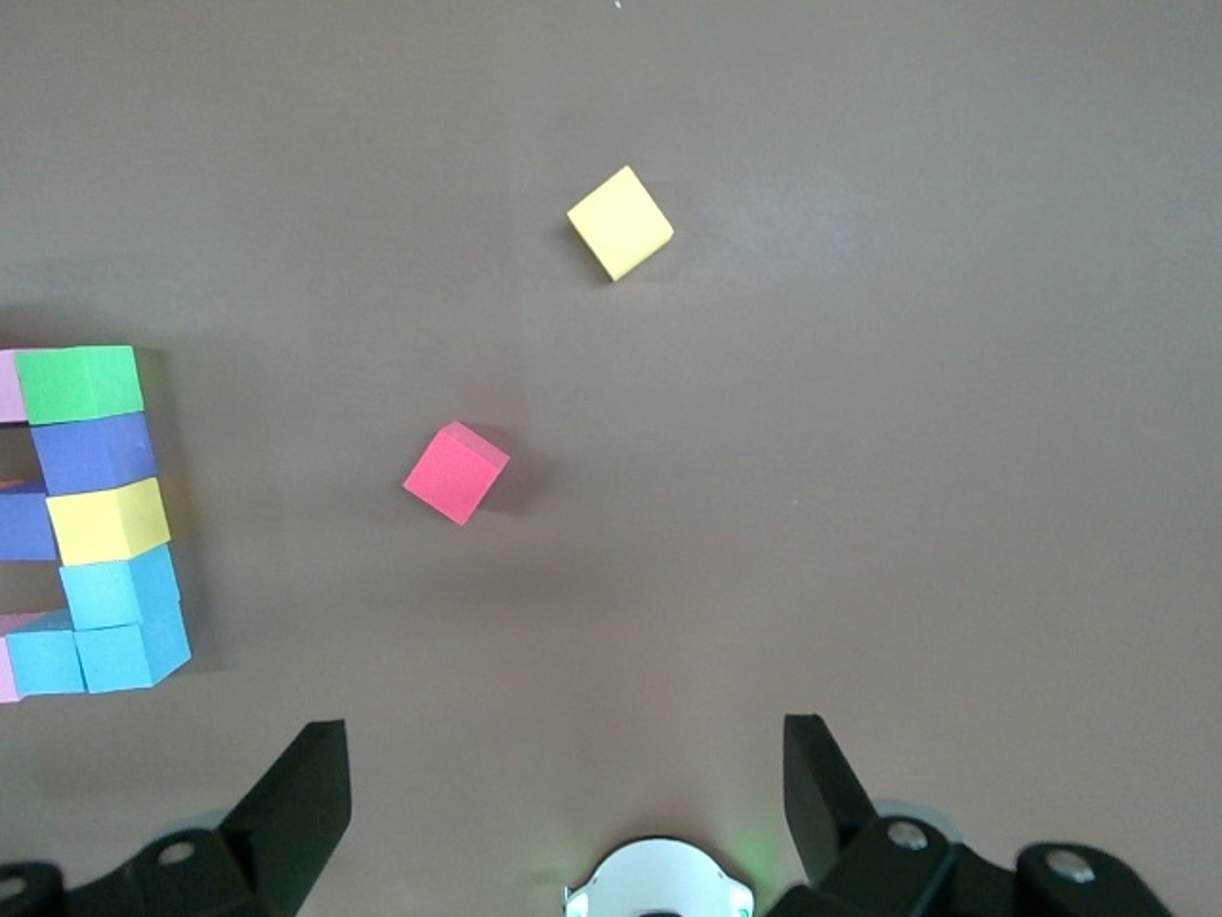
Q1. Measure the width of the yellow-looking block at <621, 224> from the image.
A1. 5.9 centimetres

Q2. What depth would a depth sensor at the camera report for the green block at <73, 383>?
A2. 60.3 centimetres

